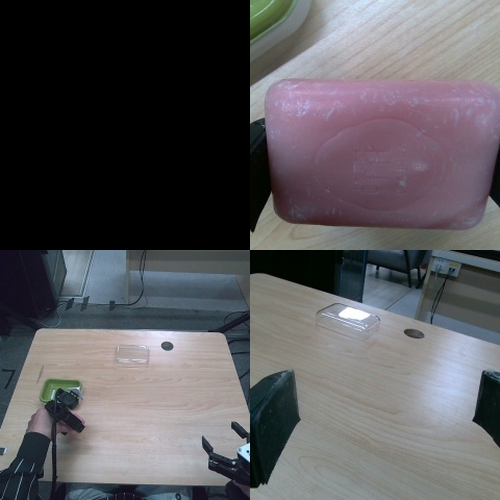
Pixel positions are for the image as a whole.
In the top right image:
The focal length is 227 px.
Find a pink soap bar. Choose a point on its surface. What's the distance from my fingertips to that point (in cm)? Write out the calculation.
Where the fingertips would meet: pixel (371, 129), depth: about 11.2 cm
Pink soap bar: pixel (384, 153), depth: about 6.5 cm
Forward = object depth - fingertip depth = 6.5 - 11.2 = -4.7 cm
Right of the fingertips: about 0.0 cm
Down from the fingertips: about 0.6 cm
Total distance = sqrt(forward^2 + right^2 + down^2) = sqrt((-4.7)^2 + 0.0^2 + 0.6^2) = 4.7 cm
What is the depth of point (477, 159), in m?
0.065
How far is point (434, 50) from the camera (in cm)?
11.7
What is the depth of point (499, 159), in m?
0.072
